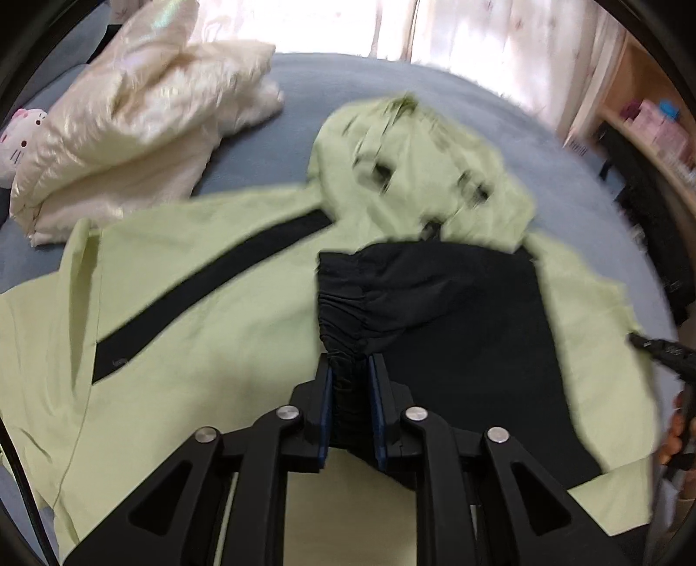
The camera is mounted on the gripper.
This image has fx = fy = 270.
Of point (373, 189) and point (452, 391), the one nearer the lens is point (452, 391).
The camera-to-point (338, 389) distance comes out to 0.118 meters.
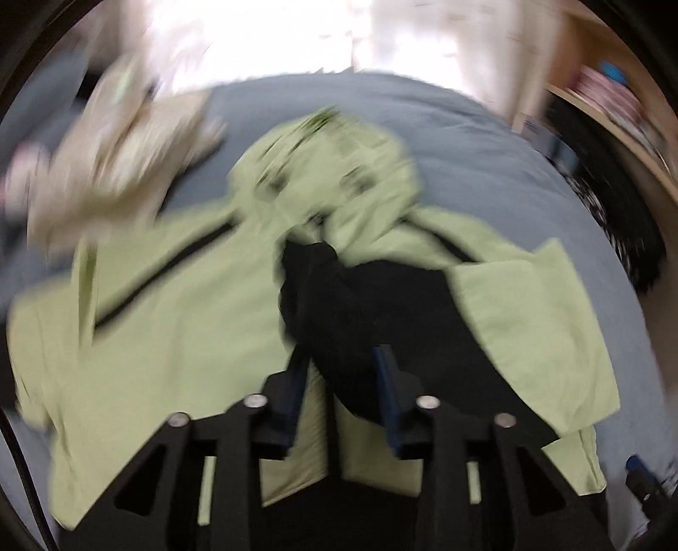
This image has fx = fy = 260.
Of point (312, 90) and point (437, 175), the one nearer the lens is point (437, 175).
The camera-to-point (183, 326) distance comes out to 0.183 meters.
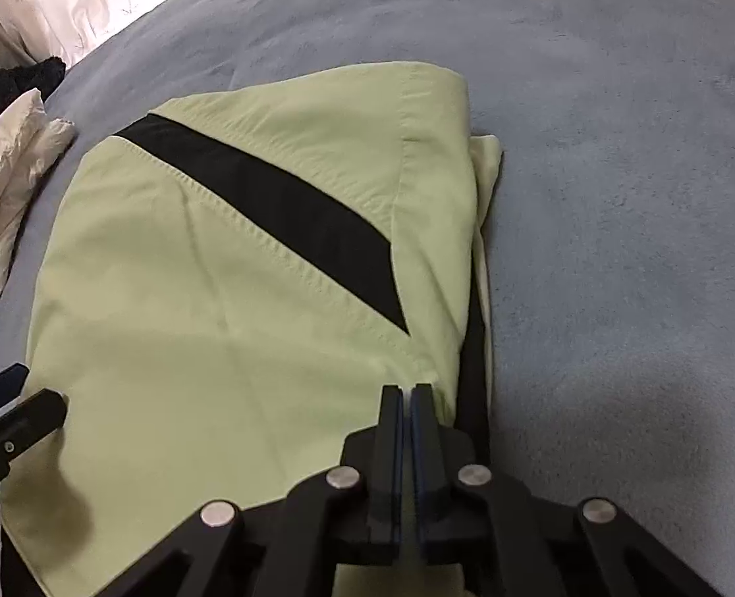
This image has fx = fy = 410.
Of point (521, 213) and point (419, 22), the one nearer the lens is point (521, 213).
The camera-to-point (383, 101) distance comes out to 0.159 meters.
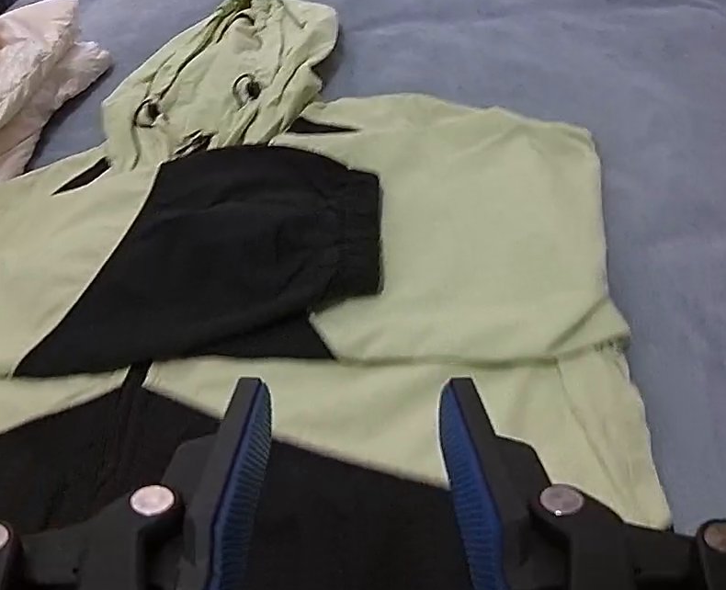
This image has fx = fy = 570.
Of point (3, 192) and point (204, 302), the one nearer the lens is point (204, 302).
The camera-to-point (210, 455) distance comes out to 0.091 meters.
